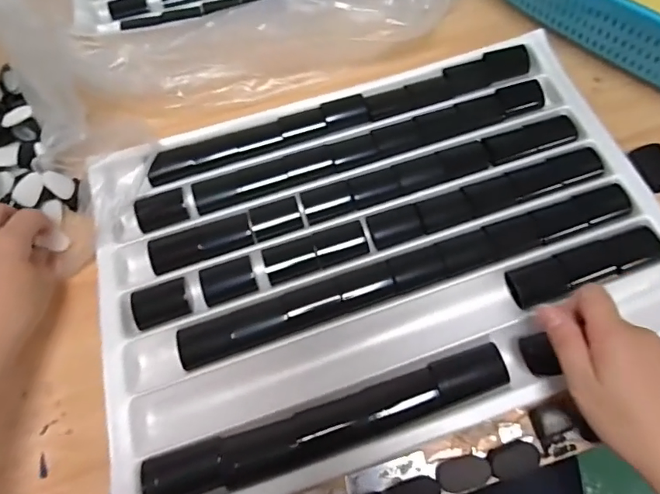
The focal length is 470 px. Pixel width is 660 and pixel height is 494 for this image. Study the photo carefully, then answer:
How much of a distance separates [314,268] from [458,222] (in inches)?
5.46

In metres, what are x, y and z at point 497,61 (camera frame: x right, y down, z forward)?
(0.186, -0.207, 0.488)

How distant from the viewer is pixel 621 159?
1.430ft

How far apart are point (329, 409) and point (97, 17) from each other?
52.5 centimetres

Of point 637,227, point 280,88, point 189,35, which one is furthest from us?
point 280,88

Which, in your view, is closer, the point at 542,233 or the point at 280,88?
the point at 542,233

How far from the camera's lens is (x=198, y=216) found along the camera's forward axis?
1.504 ft

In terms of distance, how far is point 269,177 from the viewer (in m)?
0.464

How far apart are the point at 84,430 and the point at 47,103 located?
0.968 ft

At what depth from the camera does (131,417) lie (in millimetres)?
400

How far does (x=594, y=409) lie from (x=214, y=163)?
0.381 meters

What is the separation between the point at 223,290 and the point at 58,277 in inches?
6.18

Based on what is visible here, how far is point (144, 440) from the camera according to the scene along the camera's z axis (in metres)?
0.401

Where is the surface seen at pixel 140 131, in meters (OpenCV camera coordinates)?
(-0.193, -0.121, 0.476)

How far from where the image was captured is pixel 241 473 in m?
0.381

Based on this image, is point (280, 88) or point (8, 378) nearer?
point (8, 378)

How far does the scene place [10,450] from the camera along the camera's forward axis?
411 millimetres

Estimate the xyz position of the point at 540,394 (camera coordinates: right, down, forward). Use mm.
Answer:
(168, 114, 381)

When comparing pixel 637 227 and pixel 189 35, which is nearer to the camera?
pixel 637 227

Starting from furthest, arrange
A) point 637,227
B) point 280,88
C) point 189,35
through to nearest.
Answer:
point 280,88 → point 189,35 → point 637,227

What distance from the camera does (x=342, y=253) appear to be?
430 millimetres

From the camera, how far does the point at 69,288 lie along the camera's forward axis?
17.82 inches

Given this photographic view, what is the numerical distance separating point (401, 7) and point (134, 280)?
404mm
